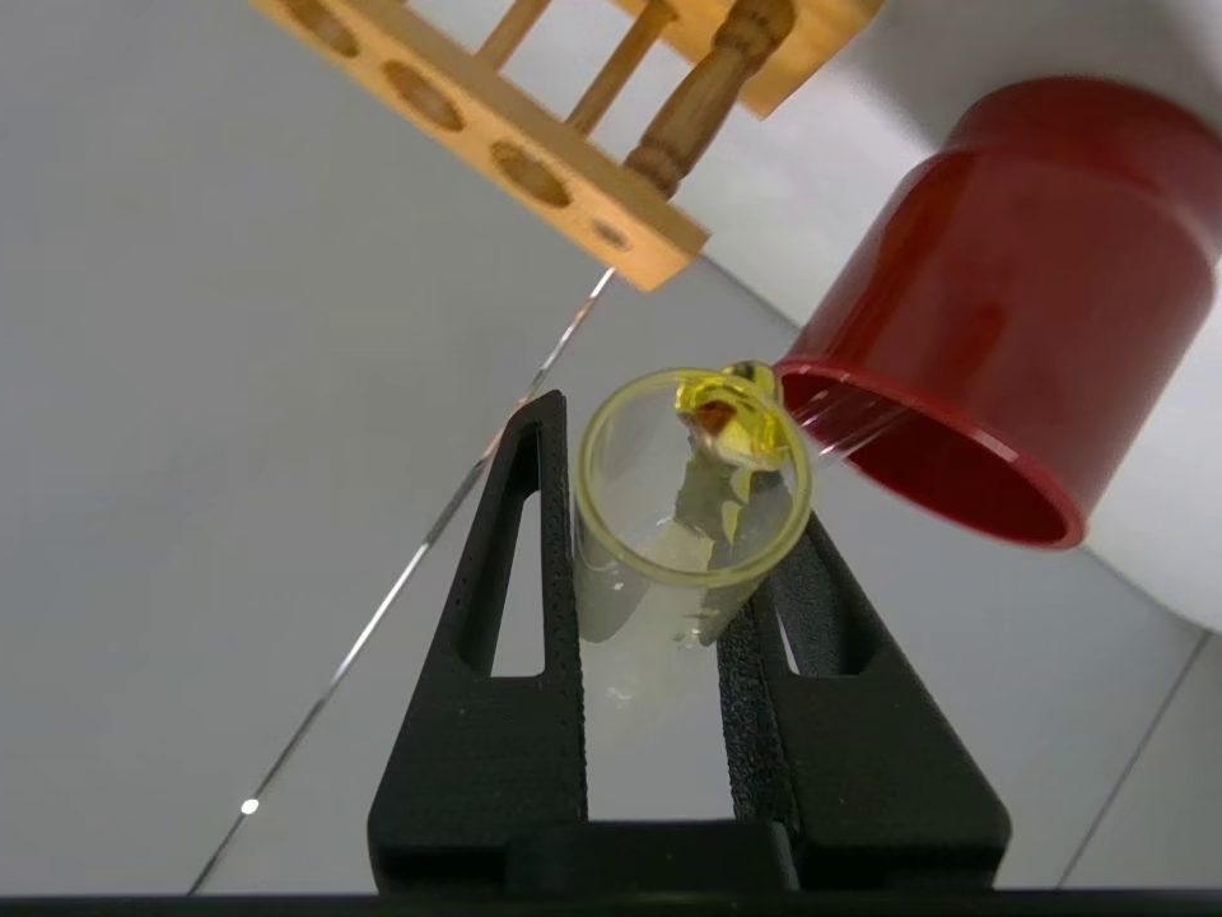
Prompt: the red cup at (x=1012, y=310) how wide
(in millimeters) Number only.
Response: 73

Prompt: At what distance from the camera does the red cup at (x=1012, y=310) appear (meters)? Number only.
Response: 0.173

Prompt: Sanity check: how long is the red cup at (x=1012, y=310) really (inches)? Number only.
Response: 4.5

